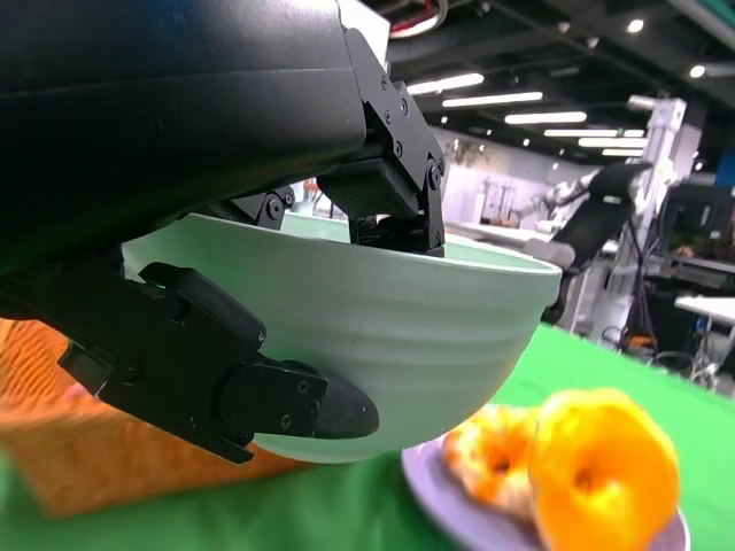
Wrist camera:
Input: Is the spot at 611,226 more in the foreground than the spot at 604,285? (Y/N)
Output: Y.
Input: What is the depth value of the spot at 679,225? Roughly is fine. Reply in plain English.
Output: As far as I can tell, the spot at 679,225 is 2.9 meters from the camera.
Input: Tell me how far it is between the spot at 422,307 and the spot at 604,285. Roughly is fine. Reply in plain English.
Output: Taking depth into account, the spot at 422,307 and the spot at 604,285 are 2.8 meters apart.
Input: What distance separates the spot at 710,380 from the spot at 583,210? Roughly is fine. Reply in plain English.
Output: Taking depth into account, the spot at 710,380 and the spot at 583,210 are 1.2 meters apart.
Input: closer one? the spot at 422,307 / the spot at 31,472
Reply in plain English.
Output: Of the spot at 31,472 and the spot at 422,307, the one nearer the lens is the spot at 422,307.
